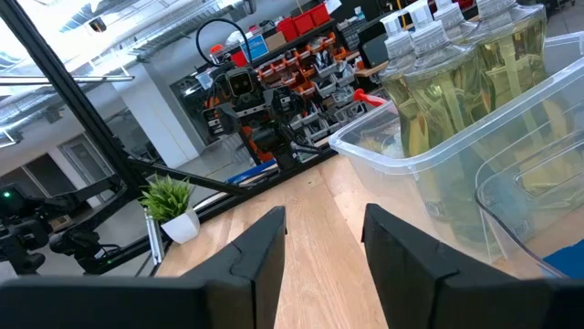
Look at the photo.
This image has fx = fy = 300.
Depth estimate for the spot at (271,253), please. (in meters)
0.074m.

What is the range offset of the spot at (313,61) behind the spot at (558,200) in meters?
1.944m.

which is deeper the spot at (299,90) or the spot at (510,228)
The spot at (299,90).

